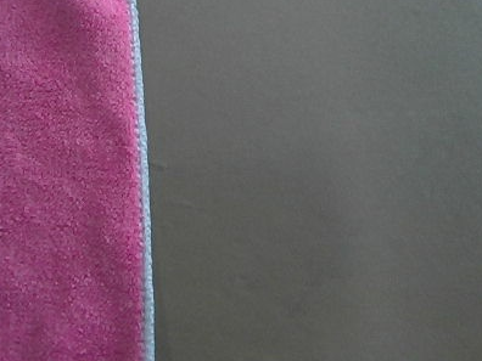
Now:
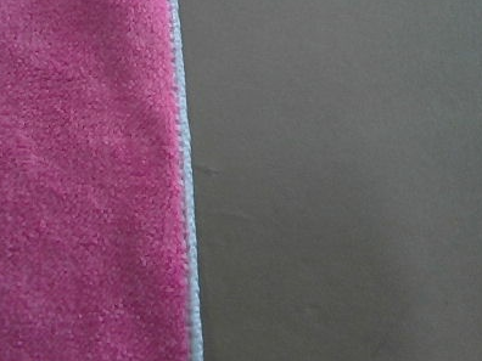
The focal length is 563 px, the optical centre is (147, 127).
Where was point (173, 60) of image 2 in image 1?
[133, 74]
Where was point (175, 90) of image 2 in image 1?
[135, 100]
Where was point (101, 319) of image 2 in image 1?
[73, 285]
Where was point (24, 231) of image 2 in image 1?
[12, 215]
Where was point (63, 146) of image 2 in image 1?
[43, 146]
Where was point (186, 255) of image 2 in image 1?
[142, 235]
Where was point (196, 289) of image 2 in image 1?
[149, 262]
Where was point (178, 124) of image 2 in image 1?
[136, 128]
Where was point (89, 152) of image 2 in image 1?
[64, 151]
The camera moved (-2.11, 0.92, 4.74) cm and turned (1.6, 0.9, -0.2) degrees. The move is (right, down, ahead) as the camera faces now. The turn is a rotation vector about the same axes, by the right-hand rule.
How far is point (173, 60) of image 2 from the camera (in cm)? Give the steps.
In image 1: (133, 74)
Lens distortion: small
Corrected for the turn = (133, 74) rotated by (-1.6, -0.9, 0.2) degrees = (124, 90)
Shift in x = 124 − 173 = -49 px
Pixels from centre = 124 − 147 = -23 px
Depth = (focal length × move right − pixels from centre × move ahead) ÷ shift = (563 × (-2.11) − (-23) × 4.74) ÷ (-49) = (-1187.93 − (-109.02)) ÷ (-49) = -1078.91 ÷ (-49) = 22.0 cm
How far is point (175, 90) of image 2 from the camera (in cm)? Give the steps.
In image 1: (135, 100)
Lens distortion: small
Corrected for the turn = (135, 100) rotated by (-1.6, -0.9, 0.2) degrees = (126, 116)
Shift in x = 126 − 175 = -49 px
Pixels from centre = 126 − 147 = -21 px
Depth = (focal length × move right − pixels from centre × move ahead) ÷ shift = (563 × (-2.11) − (-21) × 4.74) ÷ (-49) = (-1187.93 − (-99.54)) ÷ (-49) = -1088.39 ÷ (-49) = 22.2 cm
